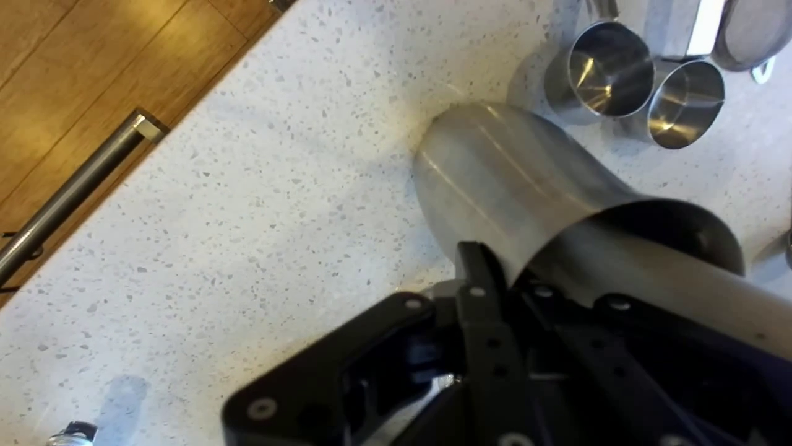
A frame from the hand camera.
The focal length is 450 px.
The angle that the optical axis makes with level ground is 61°.
